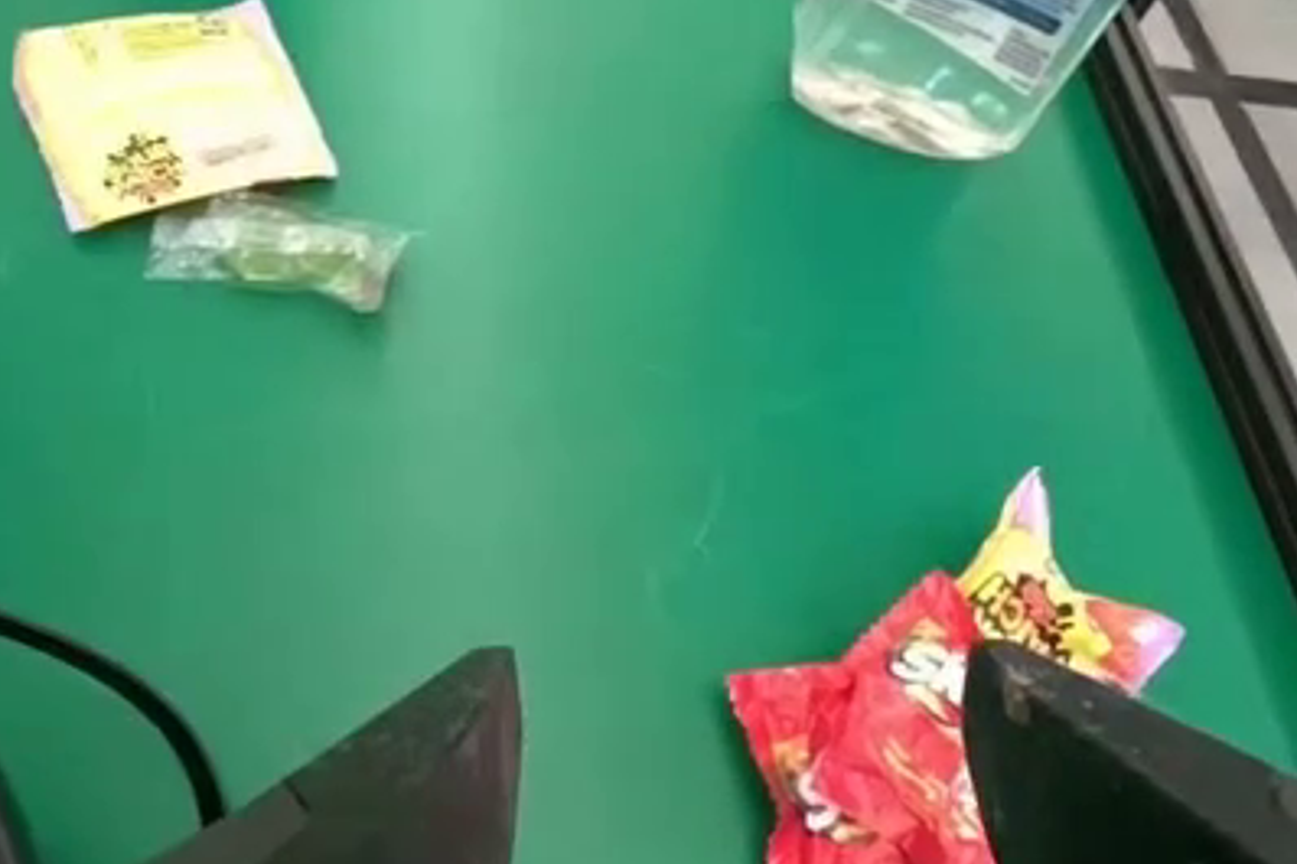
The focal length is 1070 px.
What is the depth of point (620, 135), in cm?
37.1
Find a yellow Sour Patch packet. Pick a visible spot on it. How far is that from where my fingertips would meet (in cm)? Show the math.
Where the fingertips would meet: pixel (740, 706), depth ≈ 10.9 cm
Yellow Sour Patch packet: pixel (158, 92), depth ≈ 32.6 cm
Ahead = object depth − fingertip depth = 32.6 − 10.9 = 21.7 cm
Right of the fingertips ≈ -15.9 cm
Down from the fingertips ≈ -15.2 cm
Distance = √(ahead² + right² + down²) = √(21.7² + (-15.9)² + (-15.2)²) = 30.9 cm
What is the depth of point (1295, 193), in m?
1.838
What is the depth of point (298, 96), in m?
0.339
